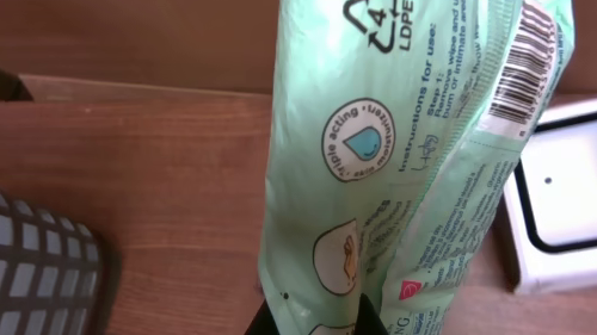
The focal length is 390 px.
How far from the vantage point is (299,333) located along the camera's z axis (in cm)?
6.9

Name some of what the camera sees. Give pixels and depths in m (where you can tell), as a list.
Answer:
- pale green soft-plastic wipes pack (407, 167)
- small white box scanner (585, 202): 0.240 m

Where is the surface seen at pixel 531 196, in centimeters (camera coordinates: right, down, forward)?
(15.3, 1.9, 24.7)

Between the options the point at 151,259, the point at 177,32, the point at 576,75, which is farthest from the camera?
the point at 151,259

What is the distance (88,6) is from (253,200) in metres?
0.236

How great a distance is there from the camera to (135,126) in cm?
45.8

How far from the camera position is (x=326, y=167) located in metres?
0.058

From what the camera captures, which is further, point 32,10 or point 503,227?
point 32,10

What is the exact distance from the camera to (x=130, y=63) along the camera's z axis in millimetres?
455

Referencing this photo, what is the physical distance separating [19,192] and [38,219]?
0.214 metres

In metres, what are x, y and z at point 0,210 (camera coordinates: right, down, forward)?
(-0.206, 0.030, 0.272)

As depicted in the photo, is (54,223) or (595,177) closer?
(595,177)

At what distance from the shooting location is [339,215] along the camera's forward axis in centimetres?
6.0

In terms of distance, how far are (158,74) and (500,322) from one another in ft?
1.403

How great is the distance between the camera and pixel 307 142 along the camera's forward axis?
5.7 cm

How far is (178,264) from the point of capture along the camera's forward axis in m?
0.386

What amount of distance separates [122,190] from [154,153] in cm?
5.4

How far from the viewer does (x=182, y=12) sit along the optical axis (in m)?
0.334
